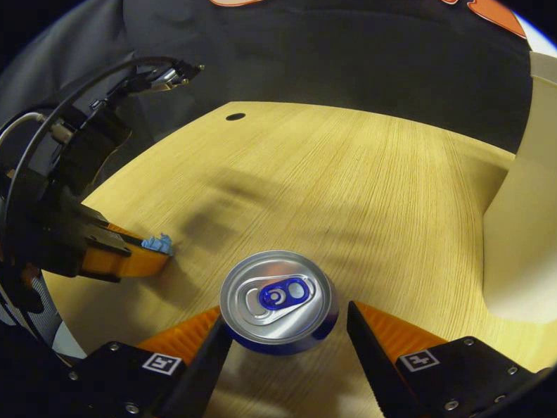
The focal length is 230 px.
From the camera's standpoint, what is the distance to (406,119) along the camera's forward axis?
14.62 inches

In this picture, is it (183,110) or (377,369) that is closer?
(377,369)

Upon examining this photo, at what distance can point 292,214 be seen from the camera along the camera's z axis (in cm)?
27.3

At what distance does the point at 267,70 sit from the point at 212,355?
1.718 ft

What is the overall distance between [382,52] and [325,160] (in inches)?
9.69

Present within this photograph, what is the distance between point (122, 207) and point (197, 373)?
0.384 meters

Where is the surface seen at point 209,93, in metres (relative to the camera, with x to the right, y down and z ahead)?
(-0.198, -0.368, 0.538)

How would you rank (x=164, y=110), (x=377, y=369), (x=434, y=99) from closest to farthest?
(x=377, y=369) < (x=434, y=99) < (x=164, y=110)

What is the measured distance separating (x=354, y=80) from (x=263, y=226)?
0.345 meters

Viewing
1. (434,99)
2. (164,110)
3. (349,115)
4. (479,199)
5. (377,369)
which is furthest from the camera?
(164,110)

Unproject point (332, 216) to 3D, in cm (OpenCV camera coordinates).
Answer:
(6.4, 1.0, 26.2)

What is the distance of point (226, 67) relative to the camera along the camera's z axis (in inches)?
16.99

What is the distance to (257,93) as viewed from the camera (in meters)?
0.486

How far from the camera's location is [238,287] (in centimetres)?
11.4

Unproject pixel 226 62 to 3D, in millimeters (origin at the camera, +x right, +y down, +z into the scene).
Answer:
(-127, -393, 414)

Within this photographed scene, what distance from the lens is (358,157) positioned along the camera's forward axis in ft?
1.087

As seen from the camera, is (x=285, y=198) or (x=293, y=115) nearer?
(x=285, y=198)

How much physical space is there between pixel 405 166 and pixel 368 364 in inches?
12.25

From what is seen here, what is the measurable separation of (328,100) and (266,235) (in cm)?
35.5

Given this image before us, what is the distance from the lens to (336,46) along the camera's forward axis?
28.4 centimetres

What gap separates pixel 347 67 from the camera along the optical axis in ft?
1.042

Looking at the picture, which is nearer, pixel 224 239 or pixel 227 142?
pixel 224 239

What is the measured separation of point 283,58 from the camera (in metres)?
0.354
